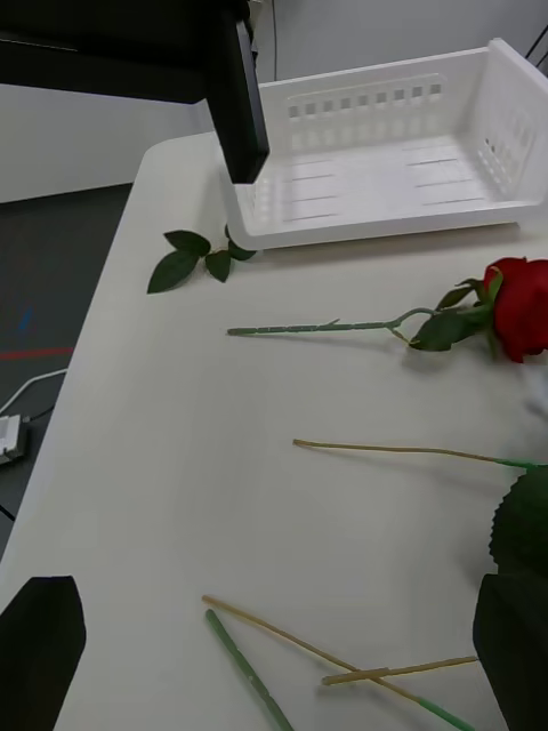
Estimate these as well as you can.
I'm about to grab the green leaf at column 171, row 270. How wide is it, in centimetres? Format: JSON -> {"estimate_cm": 3.6}
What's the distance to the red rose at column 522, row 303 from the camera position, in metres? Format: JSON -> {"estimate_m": 0.366}
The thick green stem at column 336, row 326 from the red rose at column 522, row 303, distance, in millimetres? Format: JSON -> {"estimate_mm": 166}
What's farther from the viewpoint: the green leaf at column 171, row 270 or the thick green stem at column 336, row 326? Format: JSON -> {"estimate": "green leaf"}
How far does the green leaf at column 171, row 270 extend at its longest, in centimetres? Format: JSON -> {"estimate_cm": 6.9}
